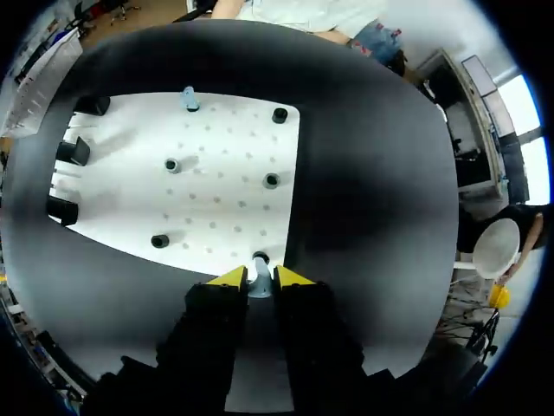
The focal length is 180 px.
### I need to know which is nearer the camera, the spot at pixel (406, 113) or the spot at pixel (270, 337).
the spot at pixel (270, 337)

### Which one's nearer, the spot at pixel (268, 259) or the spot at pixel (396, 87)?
the spot at pixel (268, 259)

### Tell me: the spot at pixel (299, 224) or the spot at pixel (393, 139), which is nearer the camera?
the spot at pixel (299, 224)

